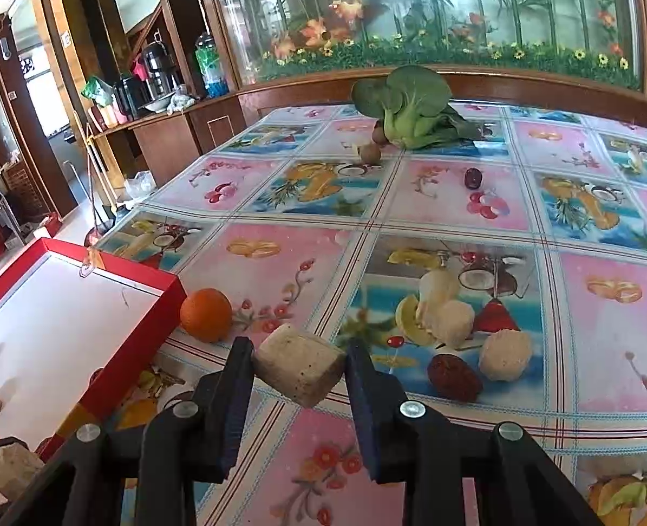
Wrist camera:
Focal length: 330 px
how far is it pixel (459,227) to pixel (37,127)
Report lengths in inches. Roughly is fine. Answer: Roughly 152 inches.
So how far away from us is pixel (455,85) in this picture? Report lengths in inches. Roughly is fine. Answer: Roughly 40 inches.
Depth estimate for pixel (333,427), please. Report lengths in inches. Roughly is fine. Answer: Roughly 6 inches.
